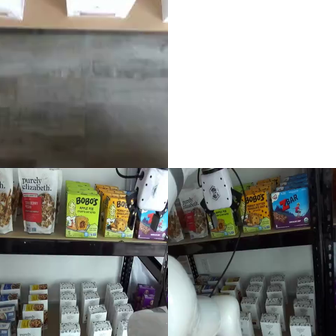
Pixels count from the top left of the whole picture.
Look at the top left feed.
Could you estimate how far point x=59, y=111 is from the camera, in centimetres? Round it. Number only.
100

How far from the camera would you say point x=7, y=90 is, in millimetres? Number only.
997

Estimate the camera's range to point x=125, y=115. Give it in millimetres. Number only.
999

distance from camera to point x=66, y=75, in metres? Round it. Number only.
1.00

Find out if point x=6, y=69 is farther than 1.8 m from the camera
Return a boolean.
false

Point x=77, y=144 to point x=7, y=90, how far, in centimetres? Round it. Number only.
19

